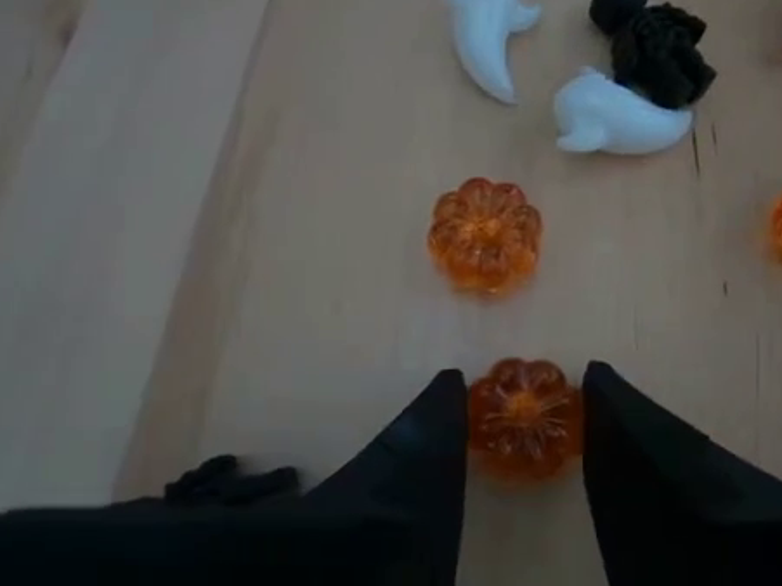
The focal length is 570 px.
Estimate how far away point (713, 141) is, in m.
0.124
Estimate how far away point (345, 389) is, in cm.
10.9
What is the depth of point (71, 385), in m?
0.109
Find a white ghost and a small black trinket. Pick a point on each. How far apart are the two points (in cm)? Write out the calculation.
White ghost: pixel (612, 115), depth ~ 11.6 cm
Small black trinket: pixel (226, 482), depth ~ 9.8 cm
Gap across the image ~ 10.1 cm
Depth gap = 11.6 - 9.8 = 1.8 cm
Straight-line distance = sqrt(gap across the image**2 + depth gap**2) = sqrt(10.1**2 + 1.8**2) = 10.3 cm
